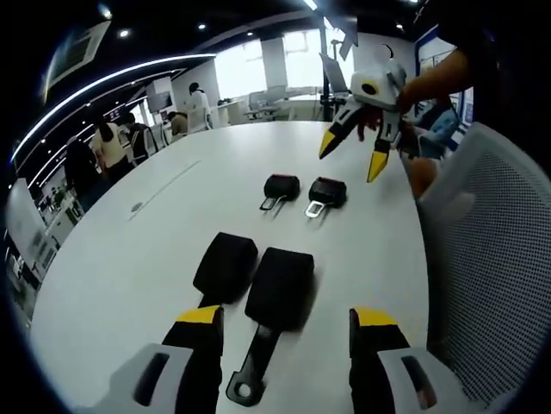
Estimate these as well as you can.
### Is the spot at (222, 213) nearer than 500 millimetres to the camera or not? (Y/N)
Y

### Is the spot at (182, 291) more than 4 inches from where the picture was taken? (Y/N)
Y

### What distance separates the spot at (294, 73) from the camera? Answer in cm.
321.7

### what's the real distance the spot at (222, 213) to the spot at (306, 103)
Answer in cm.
222.7

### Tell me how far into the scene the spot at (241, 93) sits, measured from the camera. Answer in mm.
3835

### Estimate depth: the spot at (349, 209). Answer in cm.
25.1

